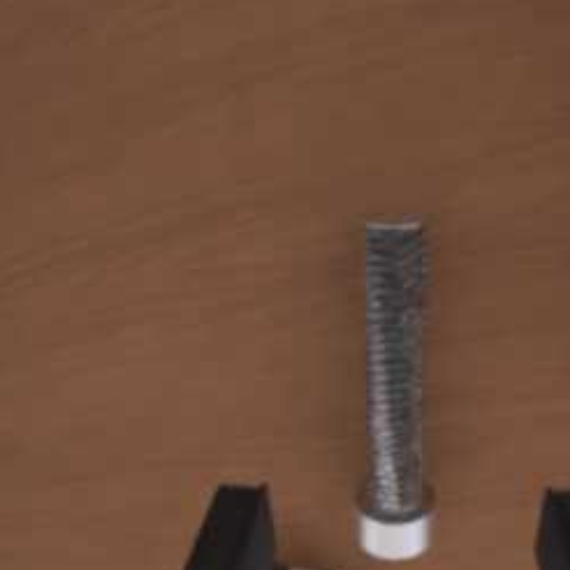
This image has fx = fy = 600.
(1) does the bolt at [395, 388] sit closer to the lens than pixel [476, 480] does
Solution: yes
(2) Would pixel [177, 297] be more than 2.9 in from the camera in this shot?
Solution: yes
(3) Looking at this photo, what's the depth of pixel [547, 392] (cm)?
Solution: about 15.8 cm
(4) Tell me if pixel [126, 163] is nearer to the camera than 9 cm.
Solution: no
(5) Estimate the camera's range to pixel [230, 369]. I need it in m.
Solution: about 0.179 m
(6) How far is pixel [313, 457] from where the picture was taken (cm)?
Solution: about 18.4 cm
